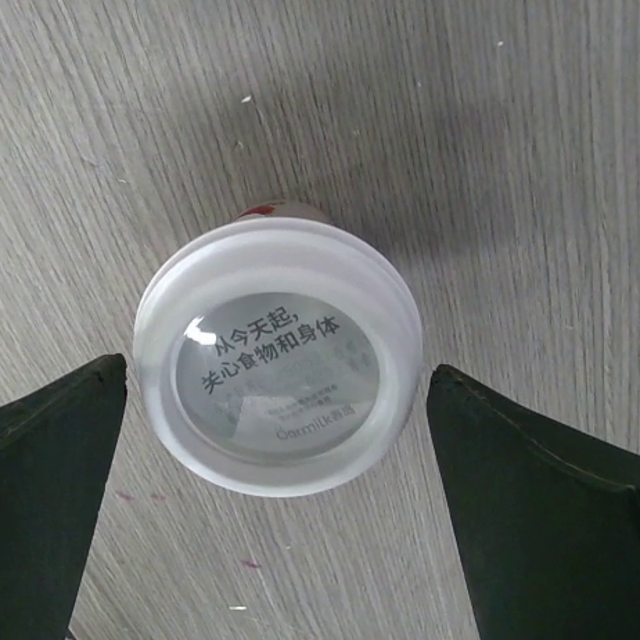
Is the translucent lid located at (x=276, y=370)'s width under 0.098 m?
yes
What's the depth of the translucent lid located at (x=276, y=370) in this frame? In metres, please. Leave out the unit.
0.135
